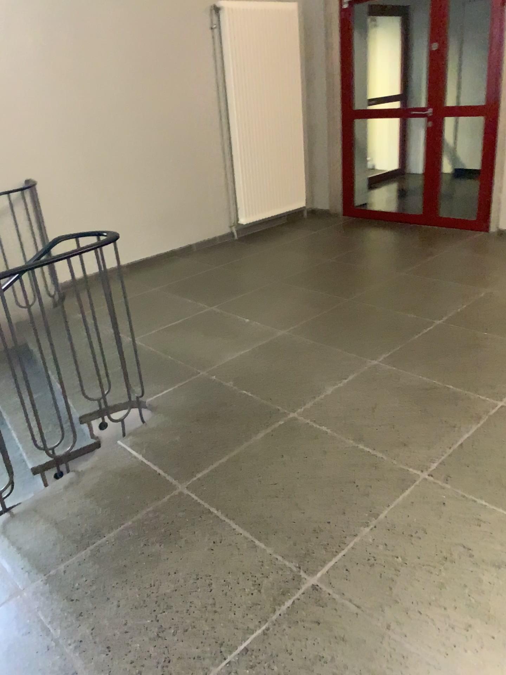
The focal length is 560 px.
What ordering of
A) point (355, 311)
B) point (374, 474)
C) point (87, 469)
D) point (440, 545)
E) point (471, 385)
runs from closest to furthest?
point (440, 545) < point (374, 474) < point (87, 469) < point (471, 385) < point (355, 311)

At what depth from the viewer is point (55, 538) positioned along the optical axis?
2062 mm

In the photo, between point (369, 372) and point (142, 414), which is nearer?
point (142, 414)

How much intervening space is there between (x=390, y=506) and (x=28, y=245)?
136 inches

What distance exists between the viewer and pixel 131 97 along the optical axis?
4.72 metres

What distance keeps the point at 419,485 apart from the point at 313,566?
566 mm

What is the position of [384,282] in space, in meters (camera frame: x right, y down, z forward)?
(1.01, -0.36, 4.25)

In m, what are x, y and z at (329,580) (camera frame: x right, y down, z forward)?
(0.25, 0.79, 1.78)

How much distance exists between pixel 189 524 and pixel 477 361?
177 cm

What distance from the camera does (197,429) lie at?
2643mm

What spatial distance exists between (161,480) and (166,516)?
0.75ft

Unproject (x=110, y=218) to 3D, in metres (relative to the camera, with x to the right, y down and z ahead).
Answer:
(-1.22, -0.96, 4.84)

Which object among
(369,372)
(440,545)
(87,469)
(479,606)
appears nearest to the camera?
(479,606)

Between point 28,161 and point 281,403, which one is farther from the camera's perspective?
point 28,161

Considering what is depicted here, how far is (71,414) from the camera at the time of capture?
2.77 meters

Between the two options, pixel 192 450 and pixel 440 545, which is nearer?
pixel 440 545

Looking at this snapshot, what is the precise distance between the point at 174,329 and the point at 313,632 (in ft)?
7.82

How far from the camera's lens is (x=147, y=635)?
1655mm

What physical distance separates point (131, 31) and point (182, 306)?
92.9 inches

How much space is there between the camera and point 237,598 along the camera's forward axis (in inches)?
68.8

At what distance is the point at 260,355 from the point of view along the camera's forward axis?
3.27 m

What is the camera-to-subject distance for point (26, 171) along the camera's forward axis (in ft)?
13.9

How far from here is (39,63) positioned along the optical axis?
414cm
